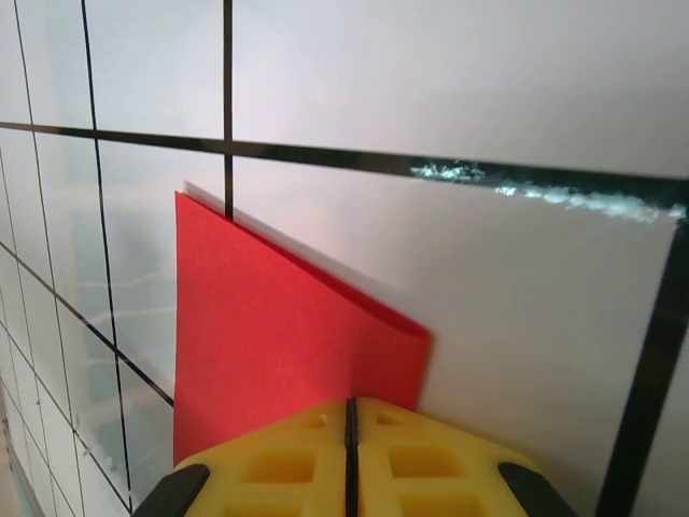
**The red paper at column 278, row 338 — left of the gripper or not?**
yes

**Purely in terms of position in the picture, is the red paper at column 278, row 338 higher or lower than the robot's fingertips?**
higher

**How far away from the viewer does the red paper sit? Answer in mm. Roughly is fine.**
109

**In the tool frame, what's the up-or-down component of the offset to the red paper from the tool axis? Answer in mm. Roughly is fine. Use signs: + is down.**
-6

